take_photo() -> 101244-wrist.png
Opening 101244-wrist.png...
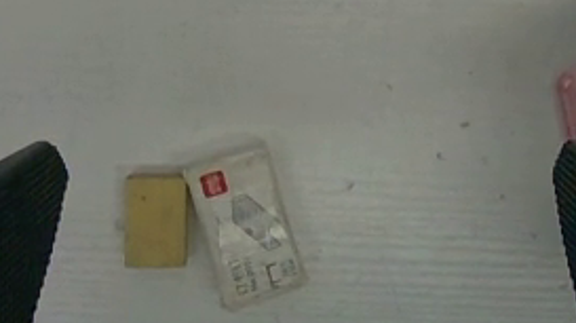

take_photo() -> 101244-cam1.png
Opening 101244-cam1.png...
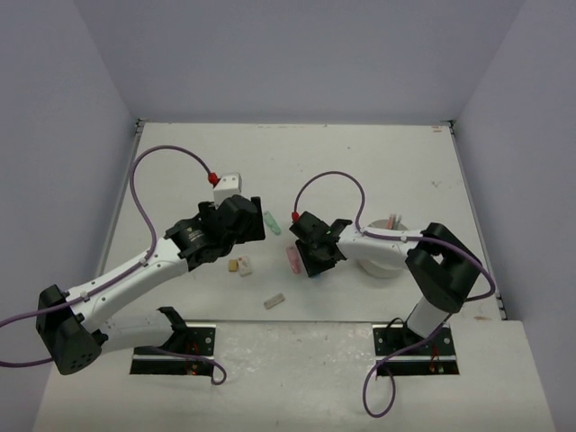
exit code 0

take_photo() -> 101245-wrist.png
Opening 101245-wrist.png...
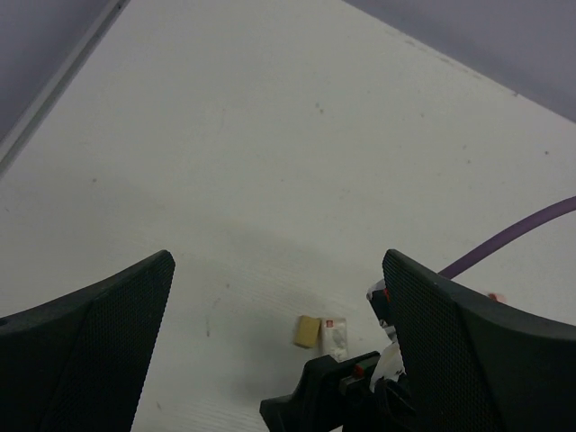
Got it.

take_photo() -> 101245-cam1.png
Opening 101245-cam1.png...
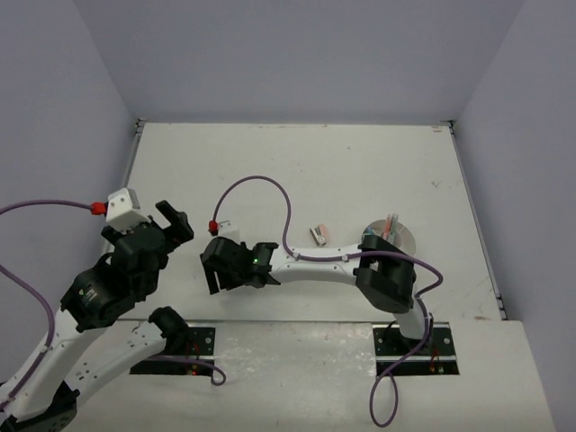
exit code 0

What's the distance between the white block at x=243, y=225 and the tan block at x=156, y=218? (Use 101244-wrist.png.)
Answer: approx. 3.1 cm
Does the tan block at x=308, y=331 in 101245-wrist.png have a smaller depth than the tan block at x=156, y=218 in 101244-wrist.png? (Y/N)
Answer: N
